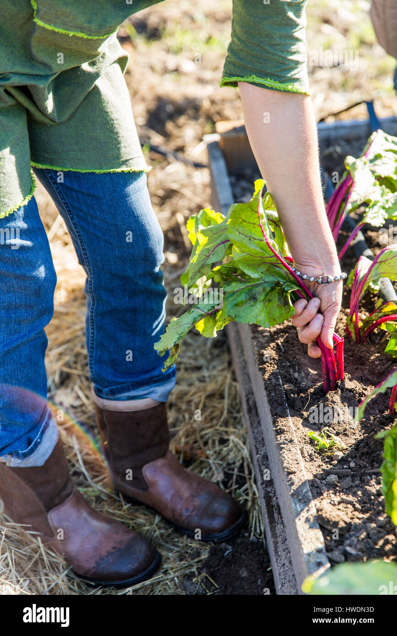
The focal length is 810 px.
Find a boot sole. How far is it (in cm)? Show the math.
Pixel: (192, 532)
Endpoints: (114, 493), (236, 533)
Apparent size = √((236 − 114)² + (533 − 493)²) = 128 px
Actual size ≈ 23.1 cm
Distance from the camera = focal length × actual size / apparent size = 810 × 23.1 / 128 = 146.2 cm
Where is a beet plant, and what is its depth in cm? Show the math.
Pixel: (243, 278)
Endpoints: (204, 210), (325, 389)
Apparent size = √((325 − 204)² + (389 − 210)²) = 216 px
Actual size ≈ 35.2 cm
Distance from the camera = focal length × actual size / apparent size = 810 × 35.2 / 216 = 132.0 cm
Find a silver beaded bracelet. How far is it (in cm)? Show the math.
Pixel: (320, 277)
Endpoints: (292, 271), (344, 279)
Apparent size = √((344 − 292)² + (279 − 271)²) = 53 px
Actual size ≈ 8.1 cm
Distance from the camera = focal length × actual size / apparent size = 810 × 8.1 / 53 = 123.8 cm
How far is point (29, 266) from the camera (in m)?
1.218
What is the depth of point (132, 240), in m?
1.309
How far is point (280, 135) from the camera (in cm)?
115.8
